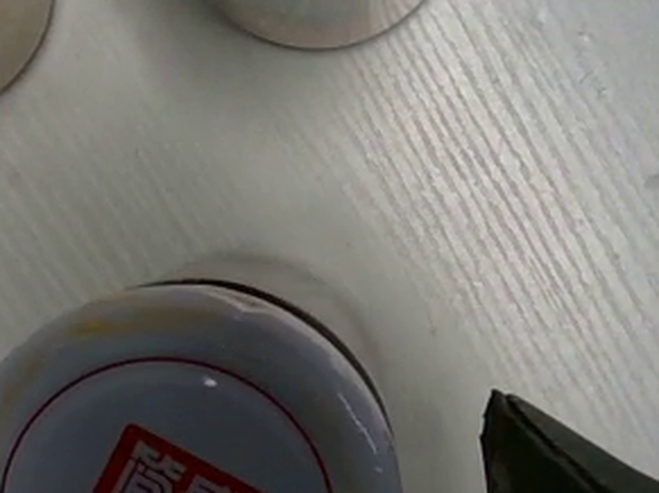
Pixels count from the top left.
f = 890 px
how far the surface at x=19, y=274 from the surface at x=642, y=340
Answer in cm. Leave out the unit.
14.5
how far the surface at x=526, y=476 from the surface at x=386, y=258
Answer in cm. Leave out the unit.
8.4
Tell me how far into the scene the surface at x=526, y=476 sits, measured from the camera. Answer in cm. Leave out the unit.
12.8
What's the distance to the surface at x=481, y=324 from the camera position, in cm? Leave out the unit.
20.5
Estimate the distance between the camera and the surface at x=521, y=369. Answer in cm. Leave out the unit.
20.6
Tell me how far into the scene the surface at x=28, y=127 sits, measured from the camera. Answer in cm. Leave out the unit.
20.5
